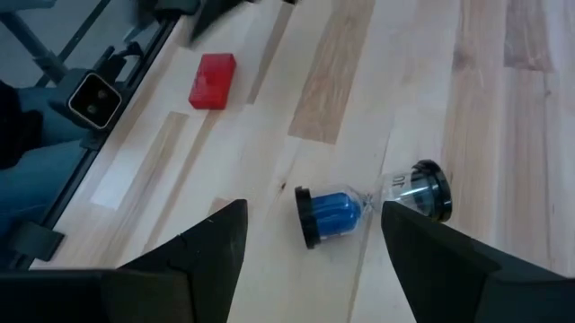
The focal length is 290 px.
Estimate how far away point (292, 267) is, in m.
0.223
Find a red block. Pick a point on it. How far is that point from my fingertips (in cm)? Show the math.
Where the fingertips would meet: at (316, 211), depth ≈ 10.9 cm
Red block: at (214, 74), depth ≈ 29.5 cm
Forward = object depth − fingertip depth = 29.5 − 10.9 = 18.6 cm
Right of the fingertips ≈ -8.5 cm
Down from the fingertips ≈ -10.7 cm
Distance = √(forward² + right² + down²) = √(18.6² + (-8.5)² + (-10.7)²) = 23.1 cm
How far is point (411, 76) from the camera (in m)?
0.279
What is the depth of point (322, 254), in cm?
22.4
